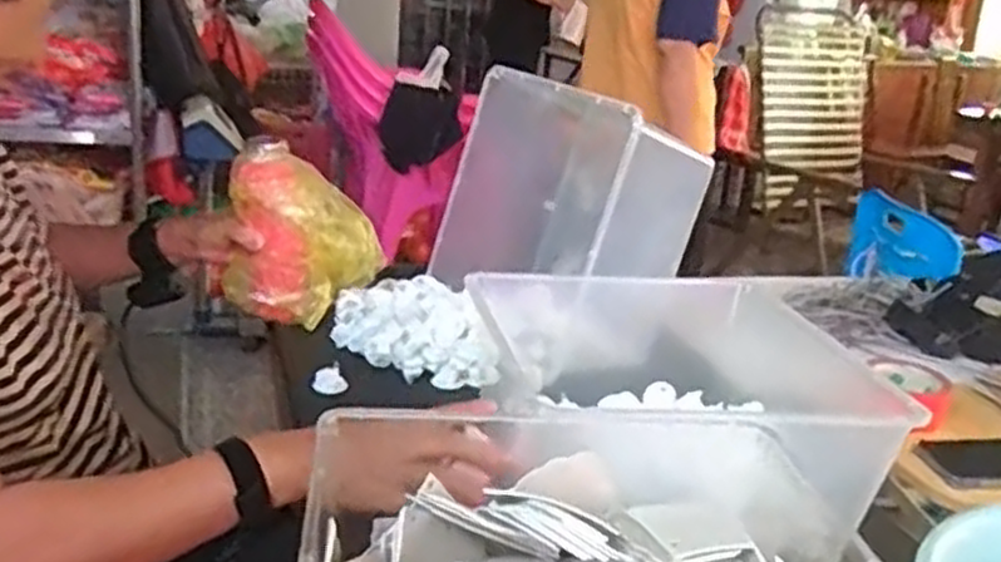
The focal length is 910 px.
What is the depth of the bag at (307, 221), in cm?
102.5
